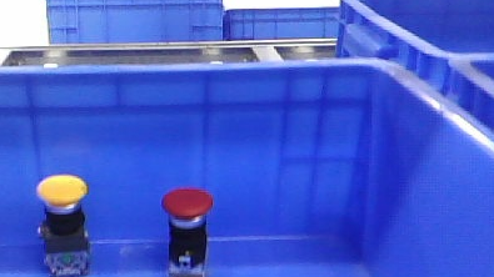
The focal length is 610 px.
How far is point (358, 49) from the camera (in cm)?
61.7
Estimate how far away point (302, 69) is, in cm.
45.4
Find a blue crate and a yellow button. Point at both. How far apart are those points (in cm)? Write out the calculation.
Blue crate: at (81, 18), depth ≈ 119.3 cm
Yellow button: at (60, 190), depth ≈ 45.5 cm
Offset in the image plane ≈ 37.0 cm
Depth offset = 119.3 − 45.5 = 73.8 cm
Total distance = √(offset in the image plane² + depth offset²) = √(37.0² + 73.8²) = 82.6 cm
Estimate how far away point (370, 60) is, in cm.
46.0
